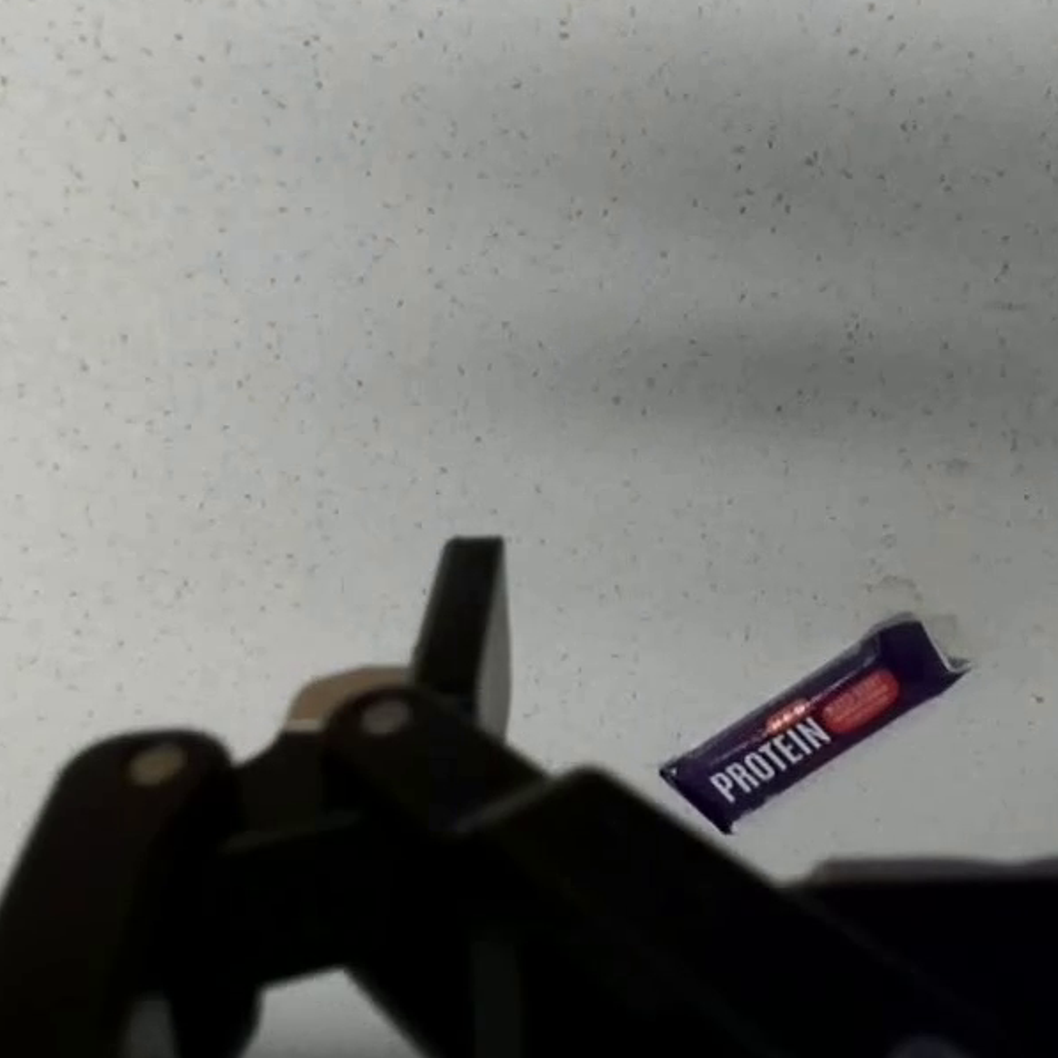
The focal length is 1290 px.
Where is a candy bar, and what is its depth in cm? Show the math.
Location: (894, 672)
Endpoints: (689, 802), (933, 643)
Apparent size = sqrt((933 - 689)**2 + (802 - 643)**2) = 291 px
True size ~ 13.4 cm
Depth = focal length * true size / apparent size = 1290 * 13.4 / 291 = 59.4 cm
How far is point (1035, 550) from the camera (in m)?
0.554
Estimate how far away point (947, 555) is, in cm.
55.2
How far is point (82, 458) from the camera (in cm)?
50.9
